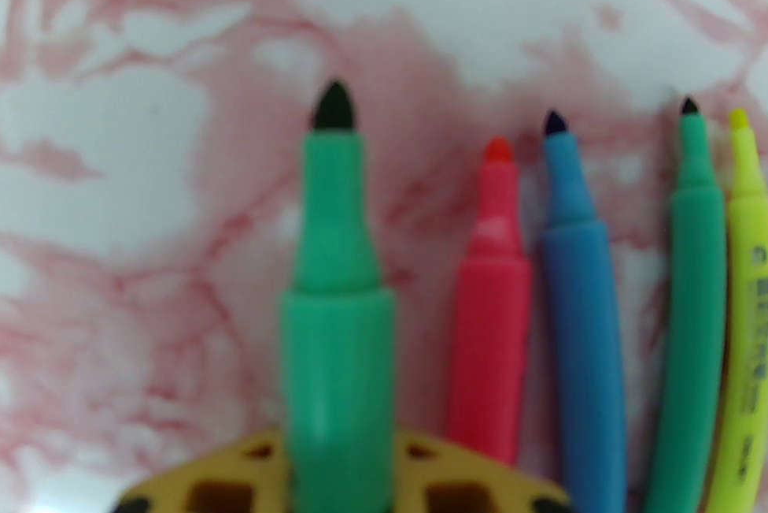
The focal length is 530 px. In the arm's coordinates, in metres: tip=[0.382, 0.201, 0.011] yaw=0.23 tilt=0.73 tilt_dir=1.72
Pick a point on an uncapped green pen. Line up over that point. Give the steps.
Uncapped green pen: at (337, 254)
Where the gripper would land: (355, 454)
Offset right in the image ≈ -0.006 m
Offset up in the image ≈ 0.033 m
Image right, in the arm's axes = (cos(yaw), sin(yaw)) = (cos(0.23), sin(0.23)) = (0.974, 0.228)
Image up, in the arm's axes = (-sin(yaw), cos(yaw)) = (-0.228, 0.974)
Move = offset right · image right + offset up · image up = -0.006 · (0.974, 0.228) + 0.033 · (-0.228, 0.974) = (-0.013, 0.031) m
Target = tip + move = (0.382, 0.201) + (-0.013, 0.031) = (0.369, 0.232) m
Distance to move = √((-0.013)² + 0.031²) = 0.034 m
Already lined up (within 0.02 m)? 0.034 ≥ 0.02, so no
